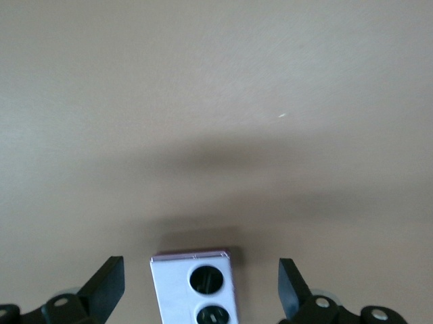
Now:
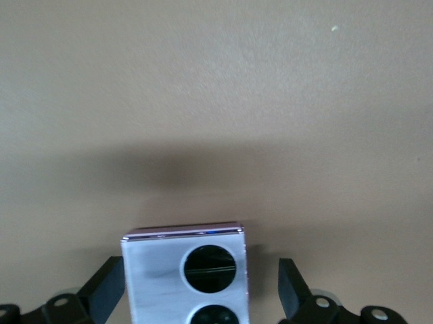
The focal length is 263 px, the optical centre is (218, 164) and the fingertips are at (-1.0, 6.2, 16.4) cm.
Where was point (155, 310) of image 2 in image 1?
[173, 308]
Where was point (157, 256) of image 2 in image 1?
[171, 273]
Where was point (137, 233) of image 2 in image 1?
[159, 256]
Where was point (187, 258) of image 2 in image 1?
[191, 274]
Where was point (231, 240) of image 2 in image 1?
[220, 262]
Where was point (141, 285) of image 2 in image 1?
[162, 291]
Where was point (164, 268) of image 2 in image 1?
[176, 280]
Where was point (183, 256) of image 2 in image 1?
[189, 273]
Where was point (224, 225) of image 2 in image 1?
[217, 251]
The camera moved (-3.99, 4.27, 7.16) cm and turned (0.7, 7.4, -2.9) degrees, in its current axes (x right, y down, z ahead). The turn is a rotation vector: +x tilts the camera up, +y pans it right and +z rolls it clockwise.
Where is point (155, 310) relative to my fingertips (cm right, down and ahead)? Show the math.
In image 1: (173, 308)
Lens distortion: small
Corrected for the turn = (173, 308) rotated by (-0.7, -7.4, 2.9) degrees = (129, 314)
Shift in x = 129 − 155 = -26 px
Pixels from centre = 129 − 218 = -89 px
Depth = (focal length × move right − pixels from centre × move ahead) ÷ shift = (263 × (-3.99) − (-89) × 7.16) ÷ (-26) = (-1049.37 − (-637.24)) ÷ (-26) = -412.13 ÷ (-26) = 15.9 cm
Right of the camera = (x − centre x) × depth ÷ focal length = (155 − 218) × 15.9 ÷ 263 = -3.8 cm
Down from the camera = (y − centre y) × depth ÷ focal length = (310 − 164) × 15.9 ÷ 263 = 8.8 cm
From the fingertips = (right, down, depth) − fingertips = (-3.8, 8.8, 15.9) − (-1.0, 6.2, 16.4) = (-2.8, 2.6, -0.5) cm
Between the fingers? no
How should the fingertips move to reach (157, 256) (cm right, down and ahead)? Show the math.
In image 1: (171, 273)
Lens distortion: small
Corrected for the turn = (171, 273) rotated by (-0.7, -7.4, 2.9) degrees = (129, 277)
Shift in x = 129 − 157 = -28 px
Pixels from centre = 129 − 218 = -89 px
Depth = (focal length × move right − pixels from centre × move ahead) ÷ shift = (263 × (-3.99) − (-89) × 7.16) ÷ (-28) = (-1049.37 − (-637.24)) ÷ (-28) = -412.13 ÷ (-28) = 14.7 cm
Right of the camera = (x − centre x) × depth ÷ focal length = (157 − 218) × 14.7 ÷ 263 = -3.4 cm
Down from the camera = (y − centre y) × depth ÷ focal length = (256 − 164) × 14.7 ÷ 263 = 5.1 cm
From the fingertips = (right, down, depth) − fingertips = (-3.4, 5.1, 14.7) − (-1.0, 6.2, 16.4) = (-2.4, -1.1, -1.7) cm
Between the fingers? maybe
